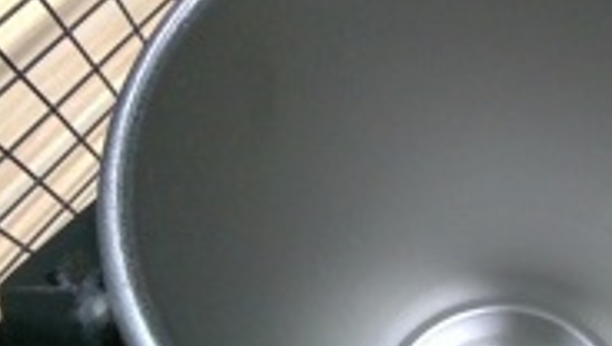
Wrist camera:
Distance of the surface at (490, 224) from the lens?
14.6 cm
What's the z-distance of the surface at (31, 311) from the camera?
7.4 cm
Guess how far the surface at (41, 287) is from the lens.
7.3 cm
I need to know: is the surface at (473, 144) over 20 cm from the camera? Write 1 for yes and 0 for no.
0
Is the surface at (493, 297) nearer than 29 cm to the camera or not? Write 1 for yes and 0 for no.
1
